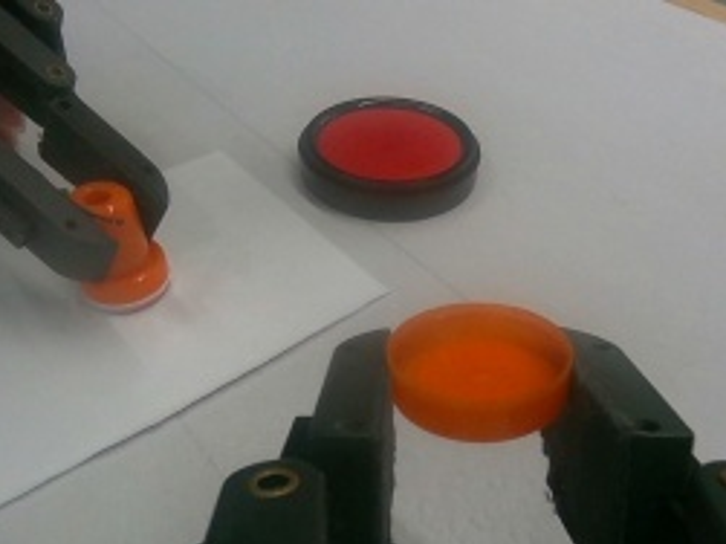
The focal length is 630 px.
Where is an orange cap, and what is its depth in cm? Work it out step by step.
Location: (134, 285)
Opposite edges: (115, 183), (128, 310)
Size in pixels = sqrt((128 - 115)**2 + (310 - 183)**2) = 128 px
Real size ~ 3.6 cm
Depth = focal length * real size / size in pixels = 630 * 3.6 / 128 = 17.7 cm
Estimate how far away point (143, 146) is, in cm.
25.0
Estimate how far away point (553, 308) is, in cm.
20.1
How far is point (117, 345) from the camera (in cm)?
17.9
